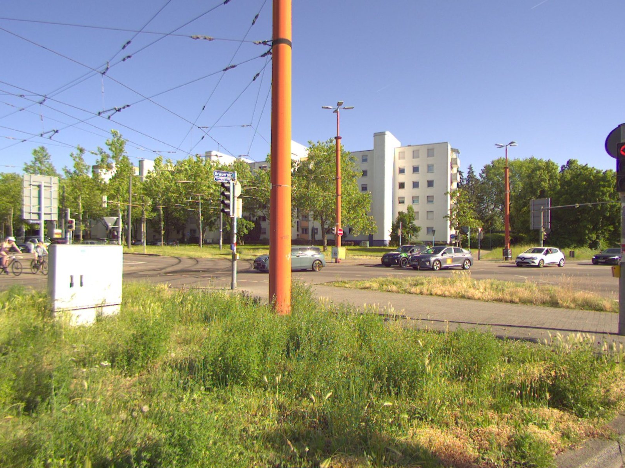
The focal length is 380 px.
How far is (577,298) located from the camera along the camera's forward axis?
32.2 feet

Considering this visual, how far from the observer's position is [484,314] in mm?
8101

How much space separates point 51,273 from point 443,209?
6994cm

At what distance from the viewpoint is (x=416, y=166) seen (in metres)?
72.4

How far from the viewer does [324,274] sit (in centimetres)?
1727

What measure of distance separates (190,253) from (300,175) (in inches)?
991

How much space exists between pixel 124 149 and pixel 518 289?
154ft

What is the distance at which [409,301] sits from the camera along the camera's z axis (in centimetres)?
976

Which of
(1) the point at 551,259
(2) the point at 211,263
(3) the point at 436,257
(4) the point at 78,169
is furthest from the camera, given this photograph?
(4) the point at 78,169

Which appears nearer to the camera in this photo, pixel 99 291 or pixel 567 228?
pixel 99 291

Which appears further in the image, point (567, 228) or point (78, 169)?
point (567, 228)

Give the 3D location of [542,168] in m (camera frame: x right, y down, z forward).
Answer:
(44.59, -12.18, 76.12)

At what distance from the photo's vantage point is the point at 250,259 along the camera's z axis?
3177 centimetres

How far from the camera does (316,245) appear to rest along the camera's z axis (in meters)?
65.9

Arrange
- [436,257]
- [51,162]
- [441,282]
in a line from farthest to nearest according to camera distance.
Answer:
1. [51,162]
2. [436,257]
3. [441,282]

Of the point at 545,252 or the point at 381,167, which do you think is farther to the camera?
the point at 381,167

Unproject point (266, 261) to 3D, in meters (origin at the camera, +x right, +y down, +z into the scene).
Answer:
(-0.92, 0.53, 7.65)

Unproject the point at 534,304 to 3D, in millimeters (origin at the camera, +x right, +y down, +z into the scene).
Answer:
(5388, 1650, 9476)

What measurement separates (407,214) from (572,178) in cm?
2626

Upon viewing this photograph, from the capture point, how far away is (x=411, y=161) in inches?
2869

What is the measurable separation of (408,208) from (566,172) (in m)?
27.1

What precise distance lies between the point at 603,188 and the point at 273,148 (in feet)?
209

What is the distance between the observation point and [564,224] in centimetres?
5940
